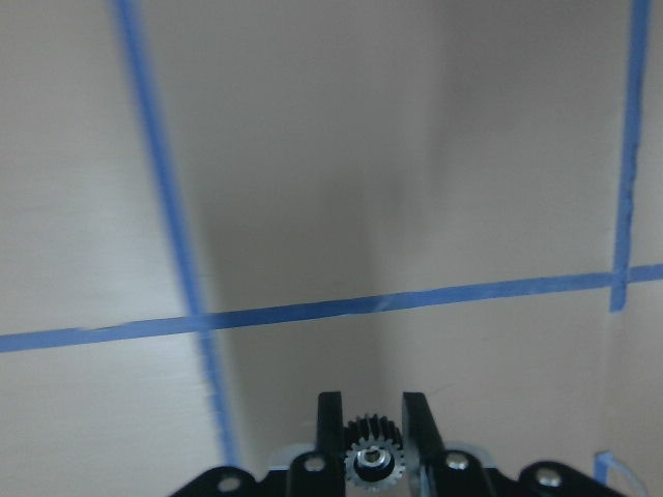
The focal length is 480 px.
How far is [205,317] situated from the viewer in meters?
0.268

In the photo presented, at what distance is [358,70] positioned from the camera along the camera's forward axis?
235mm

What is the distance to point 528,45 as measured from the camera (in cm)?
23.7

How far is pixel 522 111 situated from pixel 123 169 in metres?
0.205

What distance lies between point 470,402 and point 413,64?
200mm

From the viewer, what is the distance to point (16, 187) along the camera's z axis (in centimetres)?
24.0

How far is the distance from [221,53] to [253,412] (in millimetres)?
200

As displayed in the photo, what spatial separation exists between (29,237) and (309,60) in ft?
0.556

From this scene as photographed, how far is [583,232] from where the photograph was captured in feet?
0.882

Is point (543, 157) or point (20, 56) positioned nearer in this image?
point (20, 56)

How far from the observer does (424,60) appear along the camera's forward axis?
0.236 meters

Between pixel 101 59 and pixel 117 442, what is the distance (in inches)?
8.47

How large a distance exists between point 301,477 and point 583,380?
25.1 centimetres

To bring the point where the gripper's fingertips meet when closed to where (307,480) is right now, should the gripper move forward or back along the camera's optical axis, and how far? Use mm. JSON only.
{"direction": "back", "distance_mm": 53}

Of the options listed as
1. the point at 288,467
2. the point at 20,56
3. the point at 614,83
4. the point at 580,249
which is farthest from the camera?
the point at 580,249

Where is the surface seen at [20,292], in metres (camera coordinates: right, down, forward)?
(-0.168, 0.022, 0.256)

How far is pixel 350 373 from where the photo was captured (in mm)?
285

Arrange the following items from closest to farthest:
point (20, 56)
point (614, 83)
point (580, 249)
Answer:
point (20, 56)
point (614, 83)
point (580, 249)

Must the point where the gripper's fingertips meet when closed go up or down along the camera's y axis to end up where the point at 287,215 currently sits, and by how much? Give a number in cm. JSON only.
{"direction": "up", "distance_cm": 7.6}

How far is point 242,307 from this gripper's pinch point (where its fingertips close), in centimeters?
12.7

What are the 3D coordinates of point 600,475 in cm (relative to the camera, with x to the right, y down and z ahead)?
(17.9, 15.2, 32.2)

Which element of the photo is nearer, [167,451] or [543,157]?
[543,157]

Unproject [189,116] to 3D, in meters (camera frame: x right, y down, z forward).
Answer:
(-0.071, -0.066, 0.236)

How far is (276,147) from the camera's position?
24.3 centimetres

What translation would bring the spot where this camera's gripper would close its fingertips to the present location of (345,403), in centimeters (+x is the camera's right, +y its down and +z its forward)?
(-0.6, 3.5, 13.0)

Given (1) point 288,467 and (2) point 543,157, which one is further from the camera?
(2) point 543,157

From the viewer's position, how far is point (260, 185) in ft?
0.815
